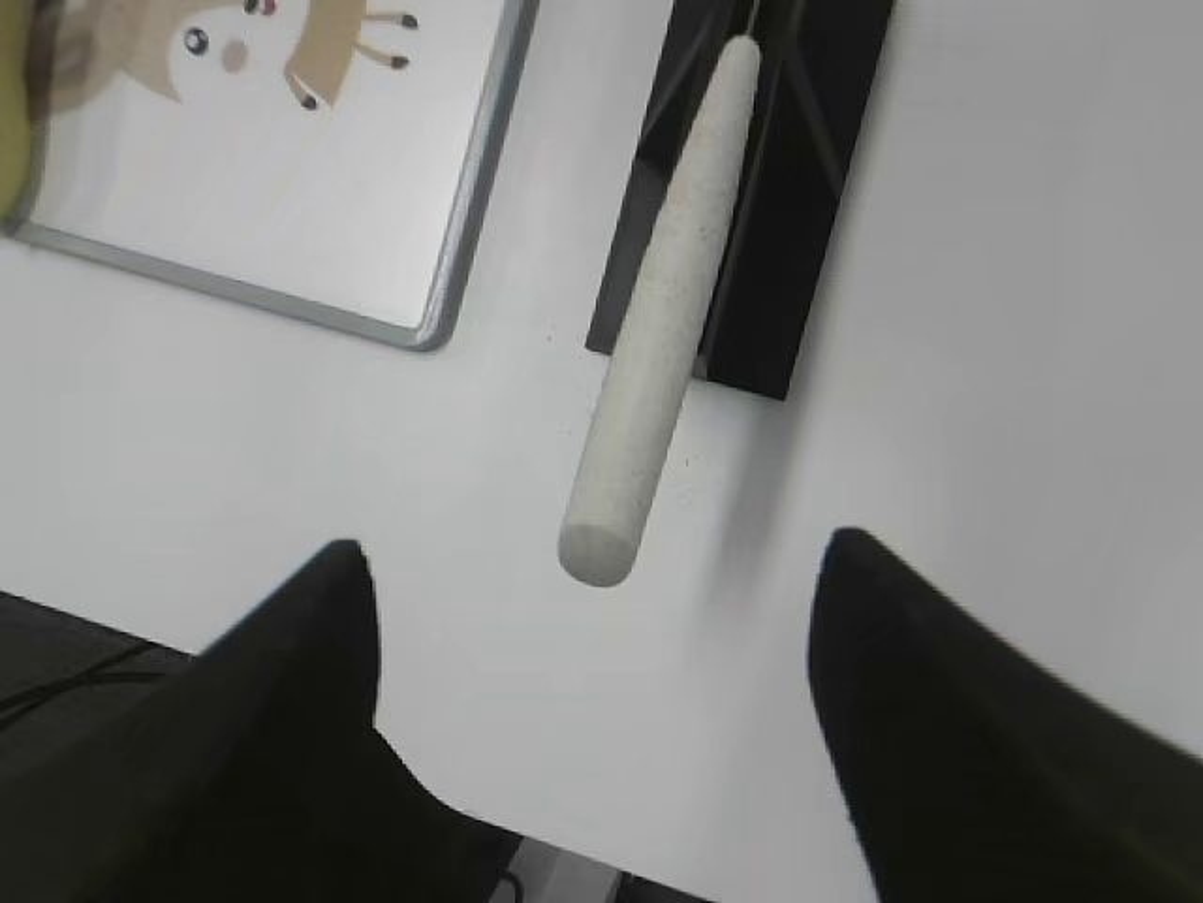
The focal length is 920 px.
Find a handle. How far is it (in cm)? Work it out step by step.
Position in the image: (636, 414)
Edge pixels: (586, 583), (749, 39)
Size in pixels = √((749 − 586)² + (583 − 39)²) = 568 px
Real size ≈ 13.7 cm
Depth = focal length × real size / size in pixels = 920 × 13.7 / 568 = 22.2 cm
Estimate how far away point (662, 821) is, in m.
0.356
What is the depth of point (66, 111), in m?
0.380
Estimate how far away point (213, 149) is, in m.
0.373
